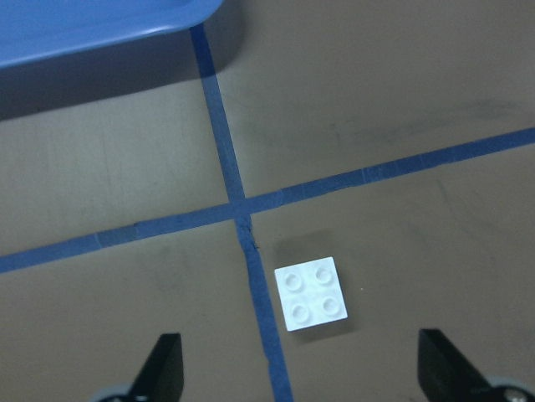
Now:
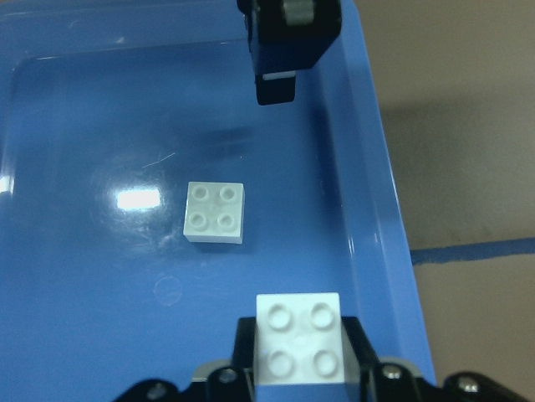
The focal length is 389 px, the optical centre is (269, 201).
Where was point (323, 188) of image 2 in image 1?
out of view
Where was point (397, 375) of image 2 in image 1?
on the gripper
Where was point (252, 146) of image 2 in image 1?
out of view
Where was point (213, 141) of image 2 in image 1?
out of view
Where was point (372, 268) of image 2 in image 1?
out of view
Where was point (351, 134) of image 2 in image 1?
out of view
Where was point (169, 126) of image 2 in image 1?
out of view
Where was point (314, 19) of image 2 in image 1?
moved
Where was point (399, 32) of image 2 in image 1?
out of view
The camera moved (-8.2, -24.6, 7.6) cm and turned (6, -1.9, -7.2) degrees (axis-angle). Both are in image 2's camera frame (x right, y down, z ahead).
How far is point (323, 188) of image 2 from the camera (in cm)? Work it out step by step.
Match in image 1: out of view, so can't triangulate
Estimated depth ≈ 24.6 cm
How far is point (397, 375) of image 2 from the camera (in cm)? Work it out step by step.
Match in image 1: it moves with the camera, so can't triangulate
Estimated depth ≈ 11.0 cm
